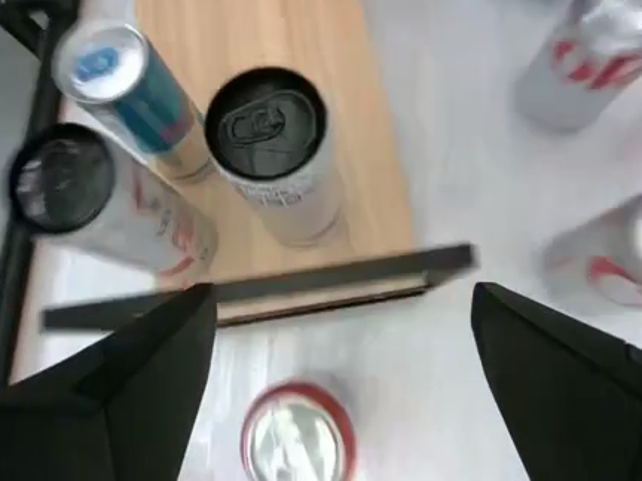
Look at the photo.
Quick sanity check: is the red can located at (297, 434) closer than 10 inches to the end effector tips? Yes
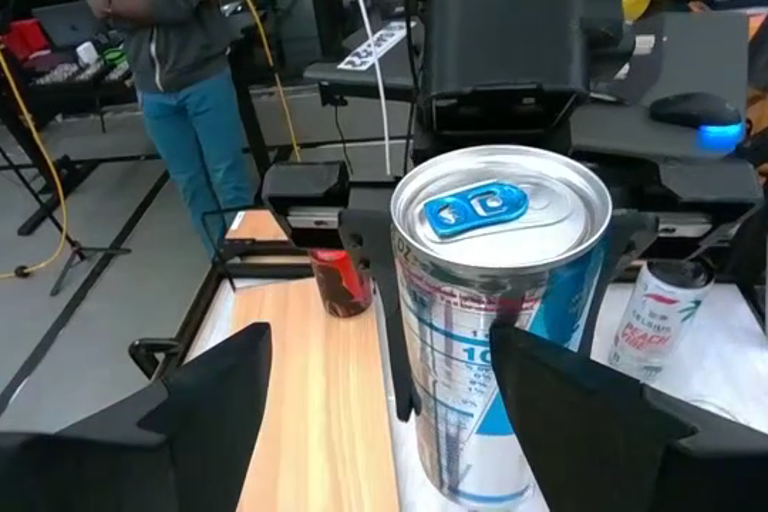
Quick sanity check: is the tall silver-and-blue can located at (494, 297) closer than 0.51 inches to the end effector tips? No
